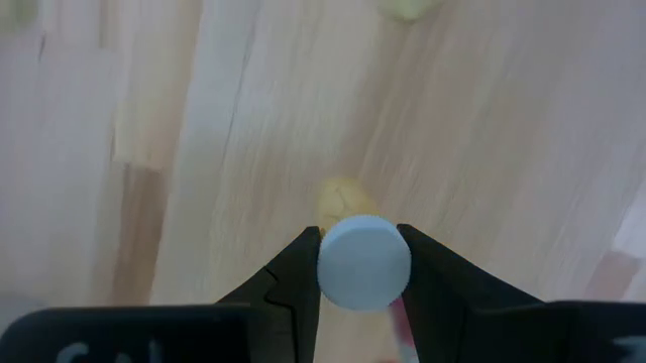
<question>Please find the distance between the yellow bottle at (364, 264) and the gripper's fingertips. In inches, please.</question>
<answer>about 0.9 inches</answer>
